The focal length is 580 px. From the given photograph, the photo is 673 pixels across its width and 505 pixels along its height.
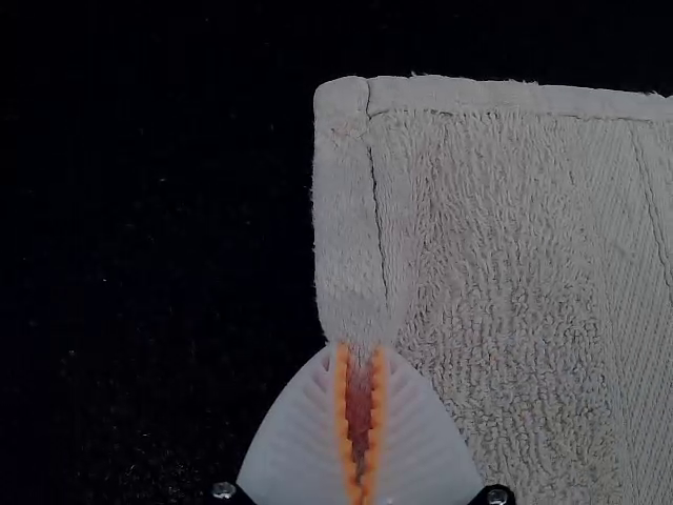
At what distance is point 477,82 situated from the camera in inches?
5.78

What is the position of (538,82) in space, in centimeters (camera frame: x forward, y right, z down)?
(14.8, 4.8, -5.0)

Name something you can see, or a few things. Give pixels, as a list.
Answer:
- towel (505,231)

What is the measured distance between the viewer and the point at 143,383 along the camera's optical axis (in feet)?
0.39

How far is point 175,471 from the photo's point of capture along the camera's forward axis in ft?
0.37

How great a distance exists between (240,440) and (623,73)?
144mm

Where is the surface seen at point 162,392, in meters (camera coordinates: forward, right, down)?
(0.119, -0.046, 0.029)

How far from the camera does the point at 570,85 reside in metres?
0.15

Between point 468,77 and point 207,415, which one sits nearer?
point 207,415

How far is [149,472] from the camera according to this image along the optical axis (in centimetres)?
11.3

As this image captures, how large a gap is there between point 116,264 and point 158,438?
0.04m

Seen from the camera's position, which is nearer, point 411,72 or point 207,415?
point 207,415

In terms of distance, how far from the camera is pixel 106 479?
0.11 meters

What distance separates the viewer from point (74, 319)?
12.4 centimetres

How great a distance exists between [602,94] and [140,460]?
0.15 m

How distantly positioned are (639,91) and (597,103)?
0.055 feet

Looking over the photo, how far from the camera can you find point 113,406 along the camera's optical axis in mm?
118
